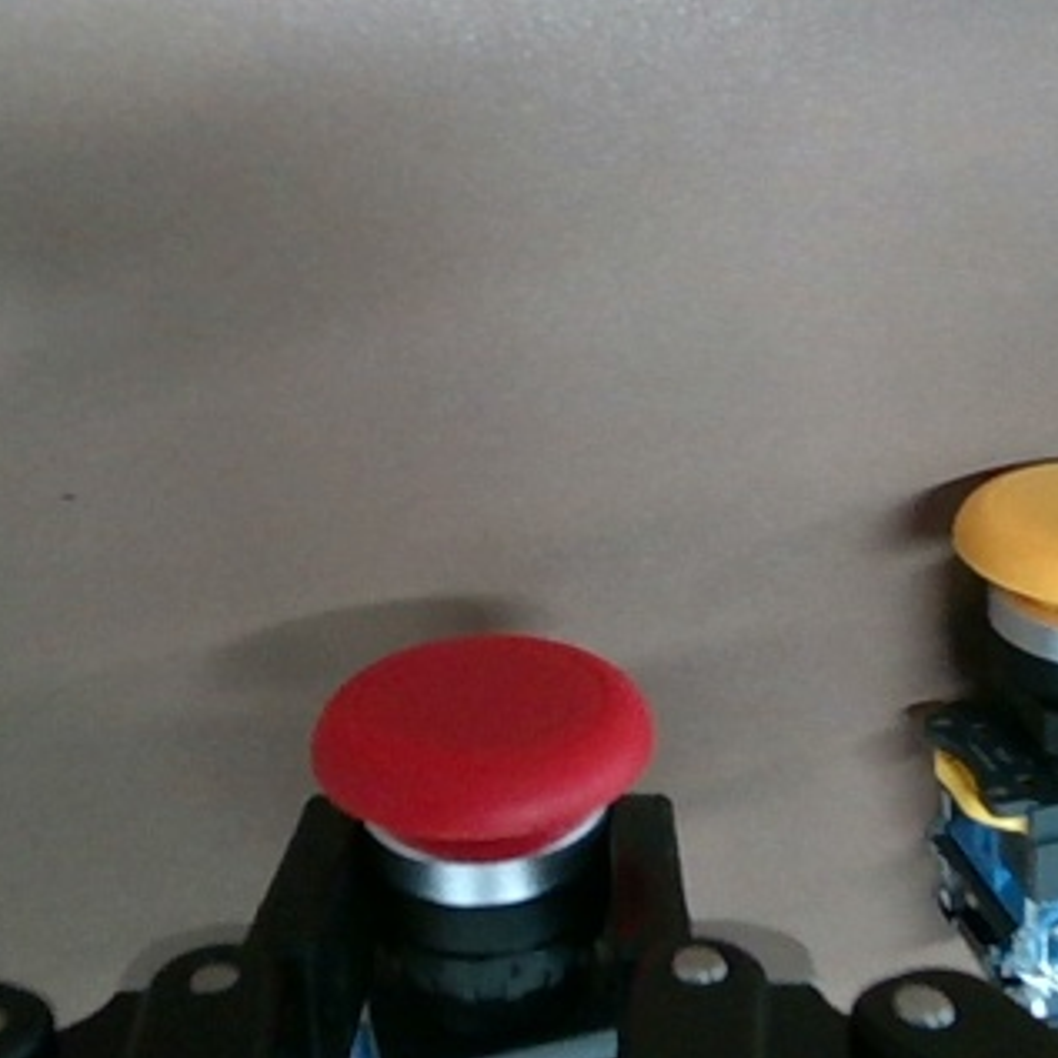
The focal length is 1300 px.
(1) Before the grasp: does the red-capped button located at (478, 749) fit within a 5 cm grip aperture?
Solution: Yes
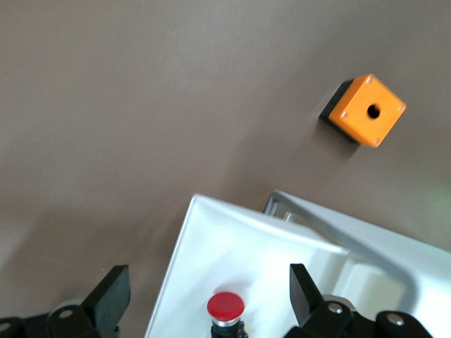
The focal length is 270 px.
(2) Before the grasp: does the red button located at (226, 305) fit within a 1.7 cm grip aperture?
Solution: No
